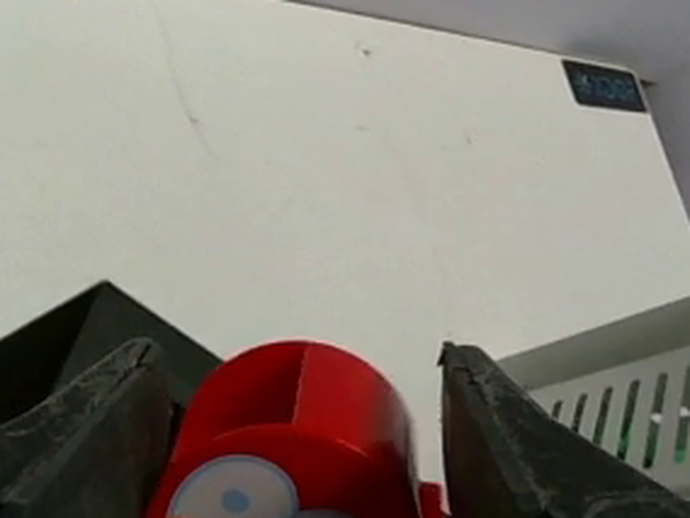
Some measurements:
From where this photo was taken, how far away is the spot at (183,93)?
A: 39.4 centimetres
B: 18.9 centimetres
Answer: A: 39.4 centimetres
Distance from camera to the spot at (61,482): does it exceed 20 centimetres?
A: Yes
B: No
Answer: B: No
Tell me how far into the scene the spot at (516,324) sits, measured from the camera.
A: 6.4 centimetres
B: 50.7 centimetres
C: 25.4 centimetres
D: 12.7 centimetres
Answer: B: 50.7 centimetres
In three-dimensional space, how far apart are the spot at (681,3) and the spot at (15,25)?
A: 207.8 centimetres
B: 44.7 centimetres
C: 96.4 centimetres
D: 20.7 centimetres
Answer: B: 44.7 centimetres
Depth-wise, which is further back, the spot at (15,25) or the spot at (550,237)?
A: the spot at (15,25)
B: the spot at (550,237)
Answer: B: the spot at (550,237)
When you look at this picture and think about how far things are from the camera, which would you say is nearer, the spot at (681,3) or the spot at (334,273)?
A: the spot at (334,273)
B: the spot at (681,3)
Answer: A: the spot at (334,273)
